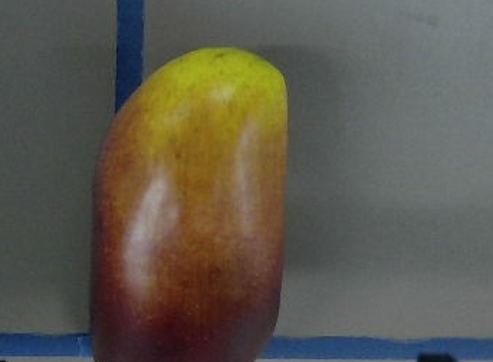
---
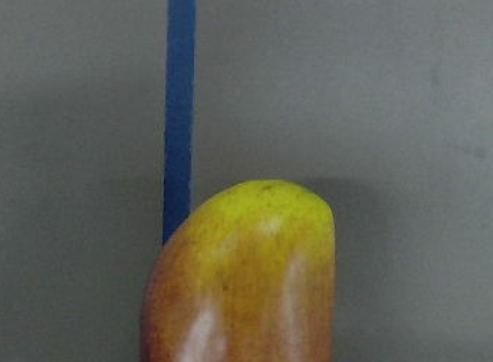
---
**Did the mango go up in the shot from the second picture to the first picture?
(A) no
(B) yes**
(B) yes

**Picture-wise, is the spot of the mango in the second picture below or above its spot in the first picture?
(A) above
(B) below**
(B) below

